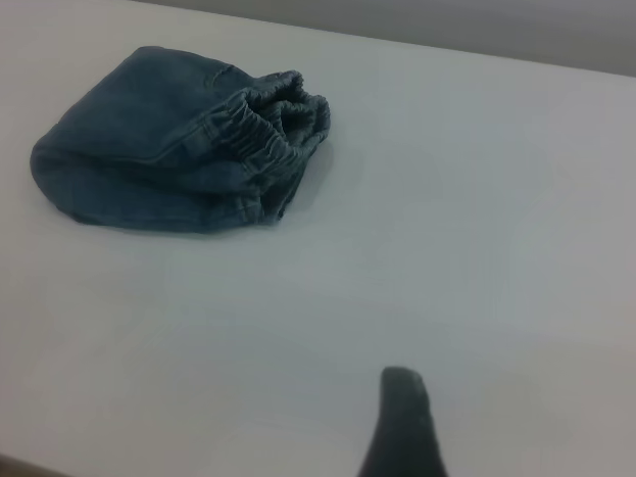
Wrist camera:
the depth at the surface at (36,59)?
75.3 centimeters
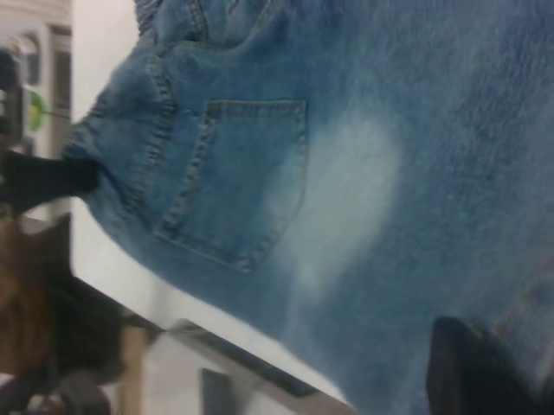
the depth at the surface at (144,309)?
63.8 centimeters
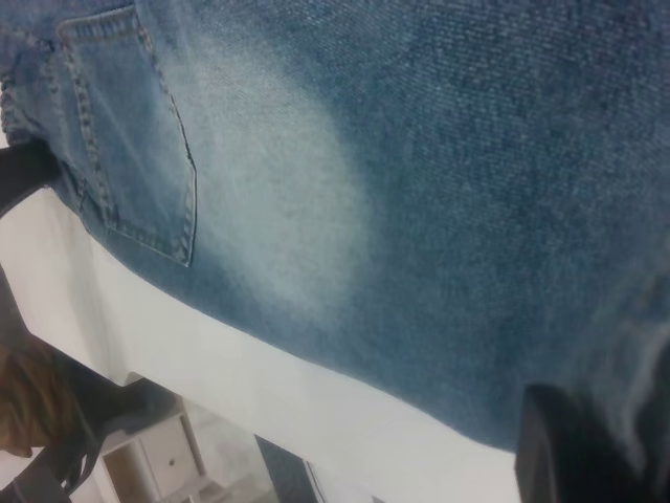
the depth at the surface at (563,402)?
11.3 centimeters
